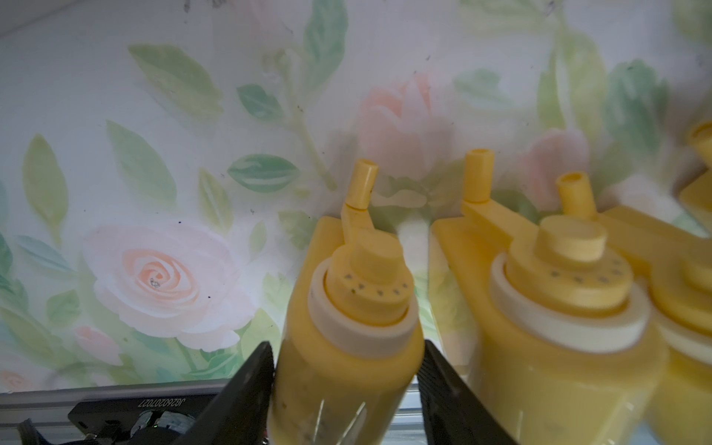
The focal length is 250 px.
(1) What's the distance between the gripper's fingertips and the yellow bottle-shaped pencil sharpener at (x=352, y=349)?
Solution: 33 mm
